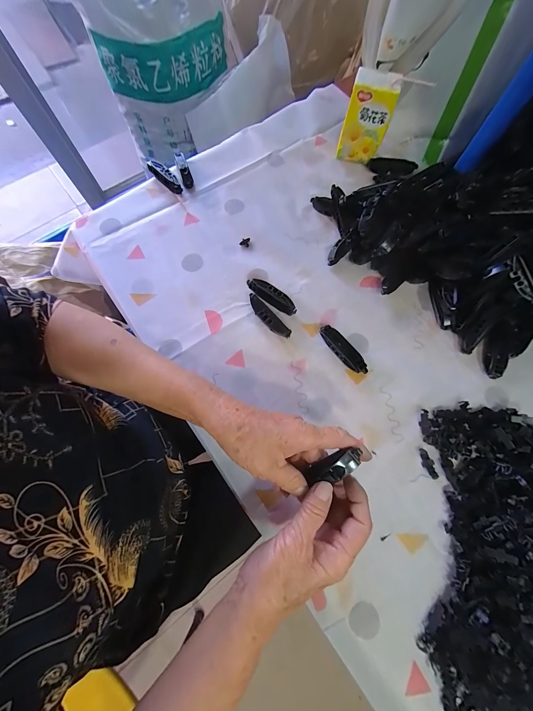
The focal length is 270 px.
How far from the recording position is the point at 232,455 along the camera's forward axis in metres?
0.242

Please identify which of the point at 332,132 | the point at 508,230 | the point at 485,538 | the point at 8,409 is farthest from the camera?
the point at 332,132

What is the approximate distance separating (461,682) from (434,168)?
1.984 feet

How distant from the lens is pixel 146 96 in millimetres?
724

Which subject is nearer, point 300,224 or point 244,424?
point 244,424

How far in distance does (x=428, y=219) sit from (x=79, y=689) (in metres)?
0.953

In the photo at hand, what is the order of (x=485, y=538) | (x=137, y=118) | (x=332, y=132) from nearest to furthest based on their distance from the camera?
(x=485, y=538), (x=332, y=132), (x=137, y=118)

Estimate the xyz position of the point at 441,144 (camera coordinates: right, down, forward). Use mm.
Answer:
(285, -344, 446)

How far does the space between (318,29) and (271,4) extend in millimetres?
127

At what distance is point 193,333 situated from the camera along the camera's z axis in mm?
382

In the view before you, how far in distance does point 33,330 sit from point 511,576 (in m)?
0.519

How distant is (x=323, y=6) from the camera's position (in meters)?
0.667

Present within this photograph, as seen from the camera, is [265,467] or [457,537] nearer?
[265,467]

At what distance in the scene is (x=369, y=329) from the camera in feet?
1.274

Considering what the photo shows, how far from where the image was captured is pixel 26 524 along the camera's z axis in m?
0.207

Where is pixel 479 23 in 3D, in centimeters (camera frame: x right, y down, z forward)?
(26.6, -41.5, 34.2)

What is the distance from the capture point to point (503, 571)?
0.908 ft

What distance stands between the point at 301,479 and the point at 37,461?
0.224m

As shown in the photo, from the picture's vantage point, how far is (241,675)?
0.671 feet

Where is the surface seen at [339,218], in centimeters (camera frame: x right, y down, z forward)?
(11.3, -21.2, 42.3)

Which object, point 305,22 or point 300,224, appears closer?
point 300,224

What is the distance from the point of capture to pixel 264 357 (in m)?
0.374

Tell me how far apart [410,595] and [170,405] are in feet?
1.069
